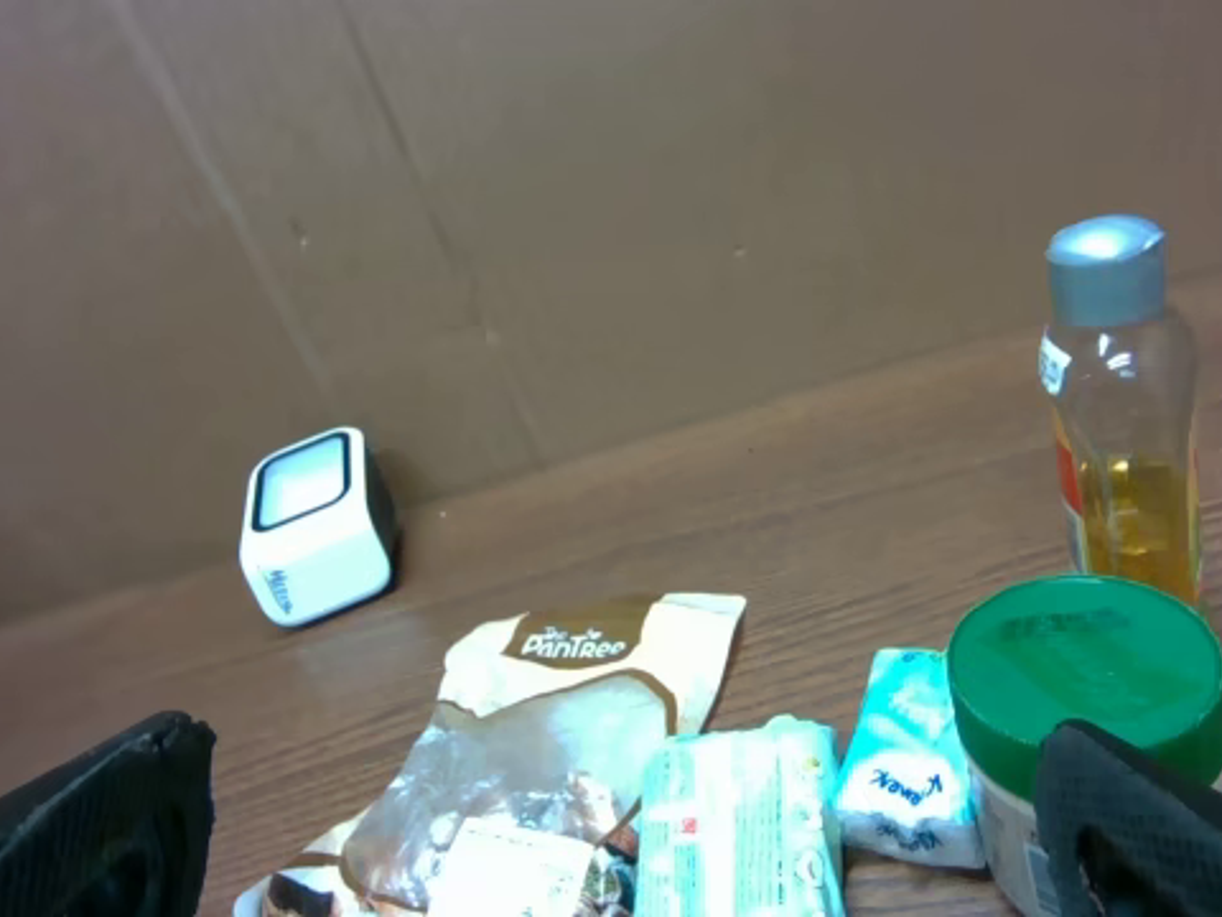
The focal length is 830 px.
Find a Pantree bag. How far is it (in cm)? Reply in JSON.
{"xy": [574, 739], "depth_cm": 33.3}
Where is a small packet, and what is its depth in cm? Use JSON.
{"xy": [905, 765], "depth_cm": 26.7}
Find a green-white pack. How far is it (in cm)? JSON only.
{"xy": [739, 816], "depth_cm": 27.1}
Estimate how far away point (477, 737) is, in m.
0.338
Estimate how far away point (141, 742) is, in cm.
8.3
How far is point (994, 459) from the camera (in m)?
0.455
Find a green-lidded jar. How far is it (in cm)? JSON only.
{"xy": [1093, 689], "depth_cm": 20.2}
